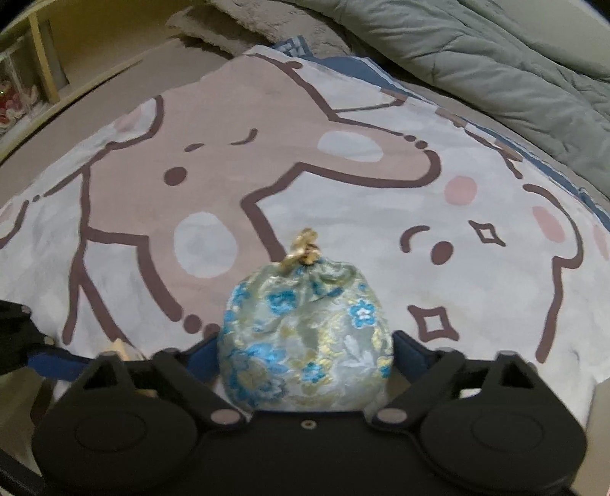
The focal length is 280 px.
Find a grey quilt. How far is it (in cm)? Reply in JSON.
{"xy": [496, 69], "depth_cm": 32.7}
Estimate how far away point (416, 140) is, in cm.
26.5
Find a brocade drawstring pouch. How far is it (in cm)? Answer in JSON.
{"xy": [305, 340], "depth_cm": 11.6}
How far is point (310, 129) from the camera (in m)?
0.28
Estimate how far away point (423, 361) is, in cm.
9.8
